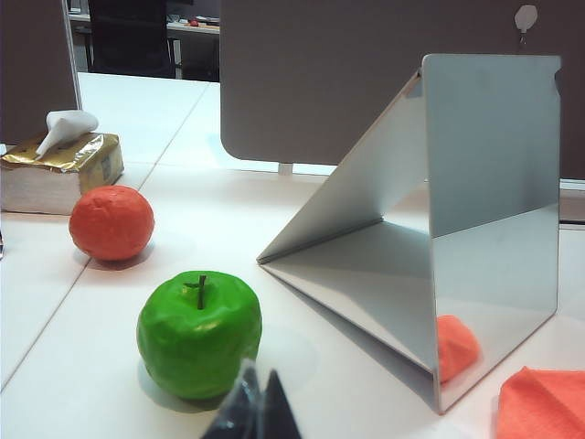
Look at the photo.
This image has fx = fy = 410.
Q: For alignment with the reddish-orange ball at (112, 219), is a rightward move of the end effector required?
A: no
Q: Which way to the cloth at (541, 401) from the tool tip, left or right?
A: Hmm, right.
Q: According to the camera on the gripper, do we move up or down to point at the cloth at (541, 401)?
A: It's down.
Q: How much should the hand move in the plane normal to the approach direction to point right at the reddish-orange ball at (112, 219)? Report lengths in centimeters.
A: Aligning the claw with the reddish-orange ball at (112, 219) in the end effector's frame takes 16.0 cm left and 9.9 cm down.
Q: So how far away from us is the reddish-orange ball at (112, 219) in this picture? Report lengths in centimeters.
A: The reddish-orange ball at (112, 219) sits about 37.1 cm away.
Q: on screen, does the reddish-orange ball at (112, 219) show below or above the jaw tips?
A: In the photo, the reddish-orange ball at (112, 219) is above the jaw tips.
